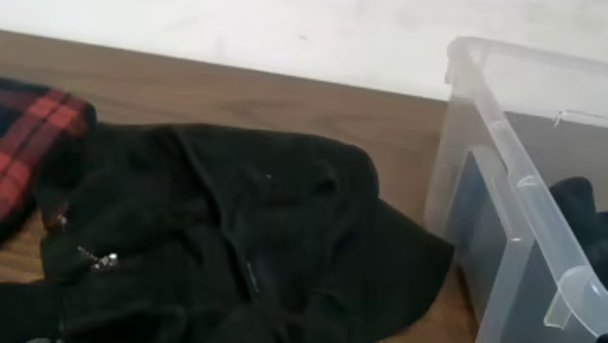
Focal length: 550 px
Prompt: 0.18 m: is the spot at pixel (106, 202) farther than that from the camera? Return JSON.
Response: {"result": true}

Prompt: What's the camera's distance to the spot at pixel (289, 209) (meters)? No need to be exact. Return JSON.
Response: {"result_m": 0.29}

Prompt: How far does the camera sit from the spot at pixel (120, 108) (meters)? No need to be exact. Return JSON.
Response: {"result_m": 0.48}

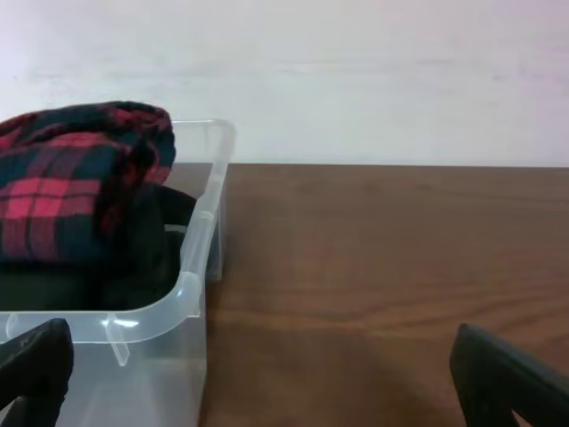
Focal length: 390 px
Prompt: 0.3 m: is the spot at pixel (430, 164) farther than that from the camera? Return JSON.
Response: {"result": true}

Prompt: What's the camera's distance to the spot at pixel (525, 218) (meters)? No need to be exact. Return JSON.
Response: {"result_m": 0.47}

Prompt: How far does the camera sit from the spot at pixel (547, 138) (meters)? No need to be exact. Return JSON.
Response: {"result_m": 0.59}

